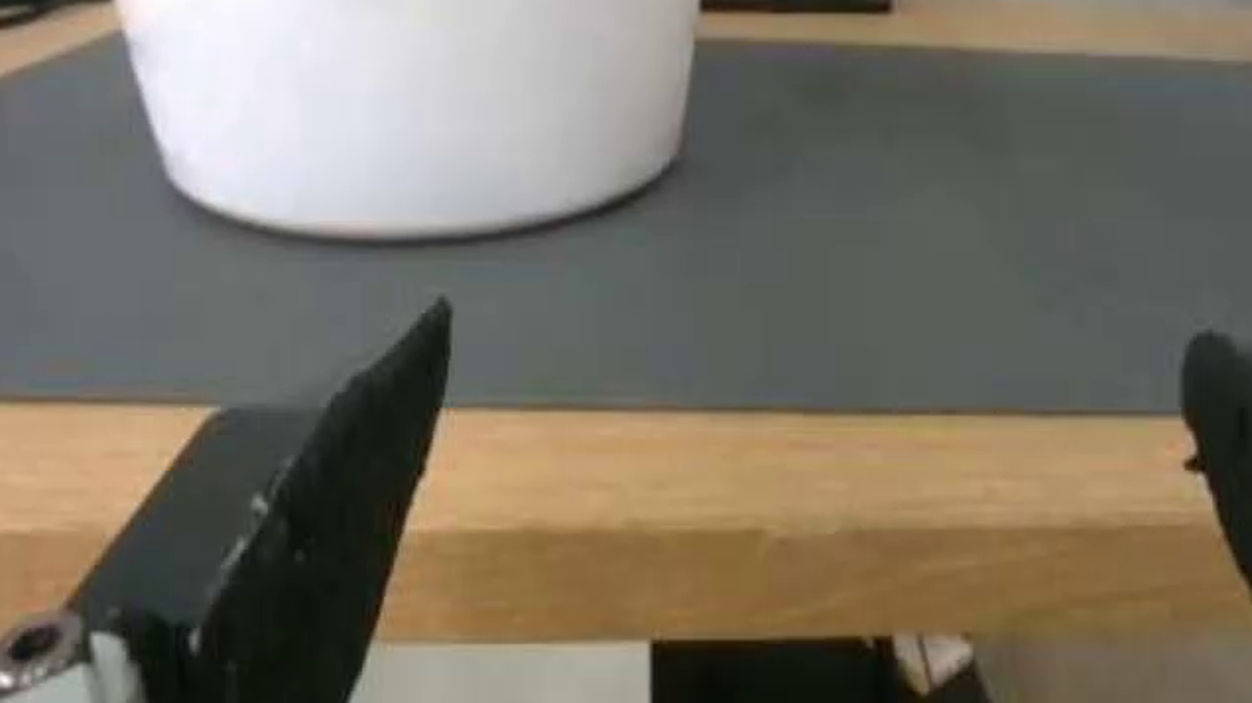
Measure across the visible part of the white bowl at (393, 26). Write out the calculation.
Physical size ~ 18.5 cm
Endpoints: (121, 17), (693, 38)
Apparent size = sqrt((693 - 121)**2 + (38 - 17)**2) = 572 px
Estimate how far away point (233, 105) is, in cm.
29.1
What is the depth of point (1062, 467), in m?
0.230
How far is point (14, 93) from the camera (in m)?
0.429
